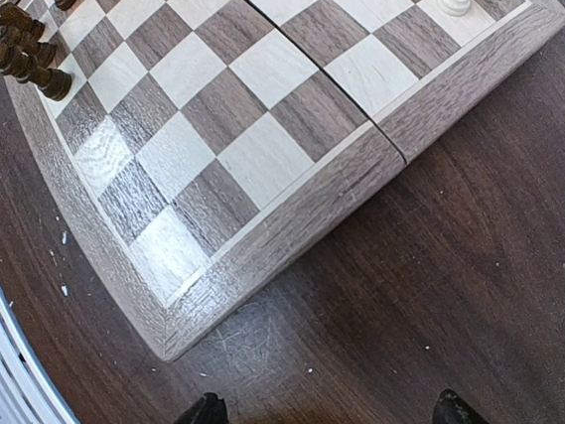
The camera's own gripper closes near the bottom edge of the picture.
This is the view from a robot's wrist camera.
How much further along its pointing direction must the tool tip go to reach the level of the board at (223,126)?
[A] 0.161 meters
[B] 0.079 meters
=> [B] 0.079 meters
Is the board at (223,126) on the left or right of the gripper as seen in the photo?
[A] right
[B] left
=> [B] left
